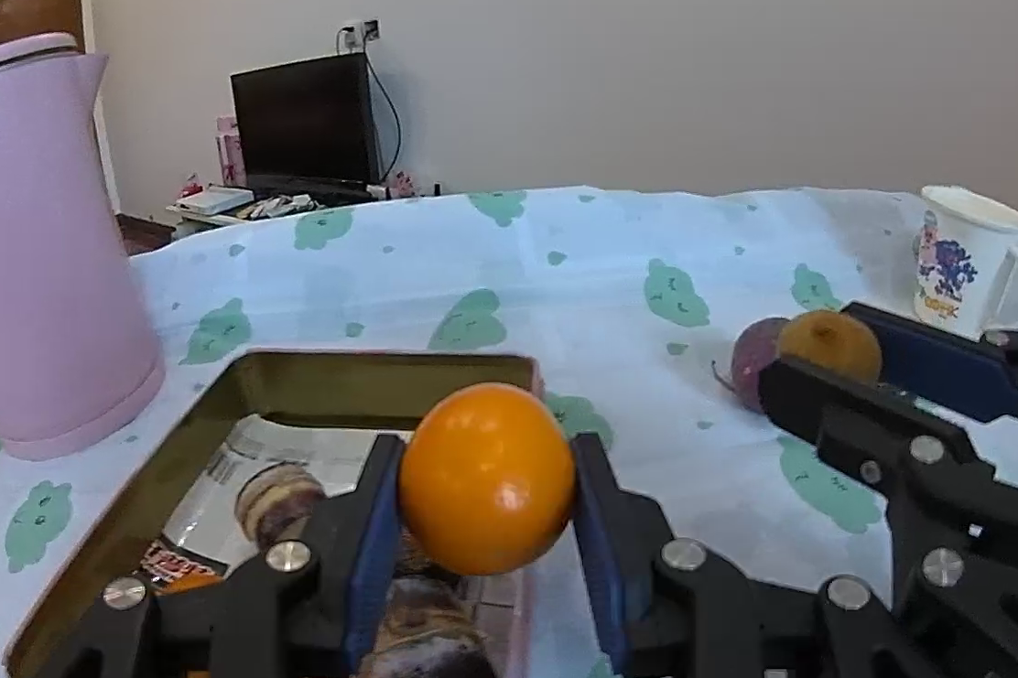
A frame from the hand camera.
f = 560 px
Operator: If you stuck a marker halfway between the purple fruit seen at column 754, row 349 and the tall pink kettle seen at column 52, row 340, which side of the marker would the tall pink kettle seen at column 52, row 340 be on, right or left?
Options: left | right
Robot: left
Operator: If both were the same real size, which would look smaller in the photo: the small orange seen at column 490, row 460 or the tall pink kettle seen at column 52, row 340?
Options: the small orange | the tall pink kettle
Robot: the tall pink kettle
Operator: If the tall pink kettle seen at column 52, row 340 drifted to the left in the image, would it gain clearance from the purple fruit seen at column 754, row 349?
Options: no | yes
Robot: yes
